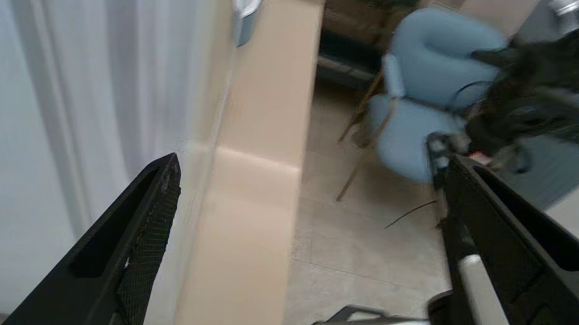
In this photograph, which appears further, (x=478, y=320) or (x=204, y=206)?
(x=478, y=320)

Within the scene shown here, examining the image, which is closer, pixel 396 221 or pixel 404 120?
pixel 404 120

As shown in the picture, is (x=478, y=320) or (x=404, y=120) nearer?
(x=478, y=320)

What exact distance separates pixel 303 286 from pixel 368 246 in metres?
0.432

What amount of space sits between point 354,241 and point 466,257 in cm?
116.8

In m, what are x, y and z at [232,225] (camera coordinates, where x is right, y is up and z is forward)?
(-0.060, -0.066, 0.383)

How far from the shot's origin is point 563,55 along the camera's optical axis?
0.537 m

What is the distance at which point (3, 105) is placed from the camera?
0.408 feet

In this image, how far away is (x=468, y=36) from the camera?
1511mm

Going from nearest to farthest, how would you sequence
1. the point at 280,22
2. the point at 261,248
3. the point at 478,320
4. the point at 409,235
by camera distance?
the point at 261,248
the point at 478,320
the point at 280,22
the point at 409,235

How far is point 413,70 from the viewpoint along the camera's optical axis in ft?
5.236

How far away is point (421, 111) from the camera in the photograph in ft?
5.434

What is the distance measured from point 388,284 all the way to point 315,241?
375 mm

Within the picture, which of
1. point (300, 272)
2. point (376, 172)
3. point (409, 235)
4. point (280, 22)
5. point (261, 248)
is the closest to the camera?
point (261, 248)

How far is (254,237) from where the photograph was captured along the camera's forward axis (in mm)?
381

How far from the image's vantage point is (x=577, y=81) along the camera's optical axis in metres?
0.545

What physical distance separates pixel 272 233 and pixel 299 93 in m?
0.279

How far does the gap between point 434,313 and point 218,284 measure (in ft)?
1.359

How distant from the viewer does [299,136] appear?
51.7 cm

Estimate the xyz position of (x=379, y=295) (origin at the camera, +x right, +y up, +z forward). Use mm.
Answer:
(384, -568, 1550)

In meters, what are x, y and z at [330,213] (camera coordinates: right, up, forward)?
(0.195, -0.246, 1.761)

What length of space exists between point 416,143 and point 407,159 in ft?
0.427

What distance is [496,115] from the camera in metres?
0.603
